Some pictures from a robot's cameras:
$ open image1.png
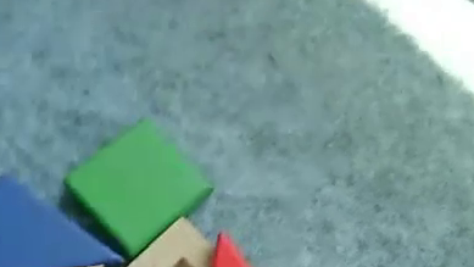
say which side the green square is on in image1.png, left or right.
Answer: left
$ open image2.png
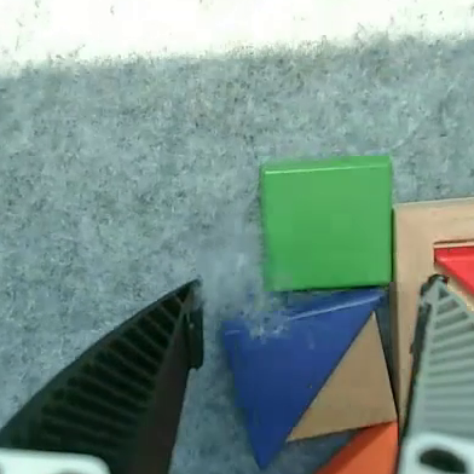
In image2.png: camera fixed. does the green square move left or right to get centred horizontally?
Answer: left
